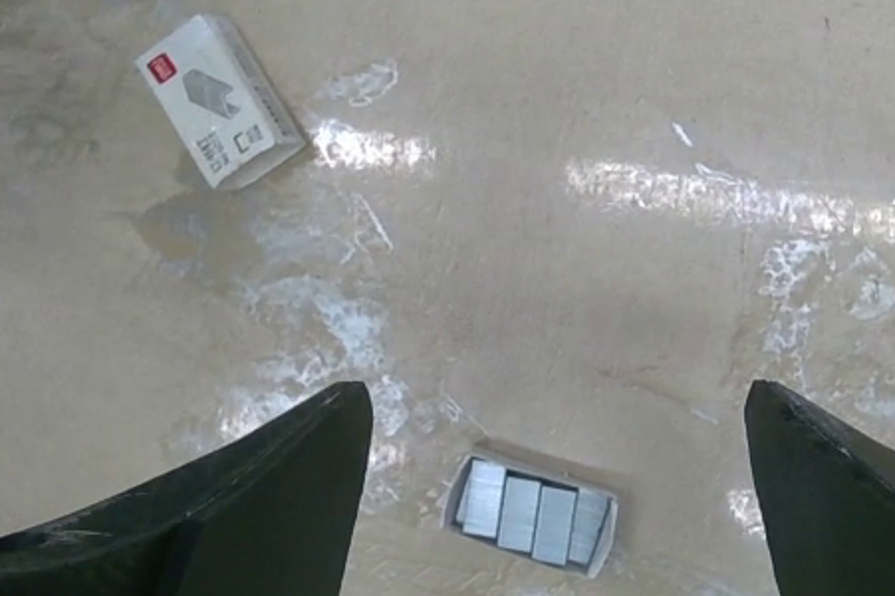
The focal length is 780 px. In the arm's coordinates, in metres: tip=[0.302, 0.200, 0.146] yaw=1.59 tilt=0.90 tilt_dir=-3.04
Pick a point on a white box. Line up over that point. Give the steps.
White box: pixel (237, 130)
Going straight down, the gripper lands at: (597, 362)
Error right in the image ≈ -0.123 m
Error up in the image ≈ 0.081 m
Image right, in the arm's axes = (cos(yaw), sin(yaw)) = (cos(1.59), sin(1.59)) = (-0.019, 1.000)
Image up, in the arm's axes = (-sin(yaw), cos(yaw)) = (-1.000, -0.019)
Move = error right × image right + error up × image up = -0.123 × (-0.019, 1.000) + 0.081 × (-1.000, -0.019) = (-0.079, -0.125) m
Goal = tip + move = (0.302, 0.200) + (-0.079, -0.125) = (0.223, 0.075) m
Length of the move = √((-0.079)² + (-0.125)²) = 0.148 m
Lined up before the move (within 0.02 m)? 0.148 ≥ 0.02, so no
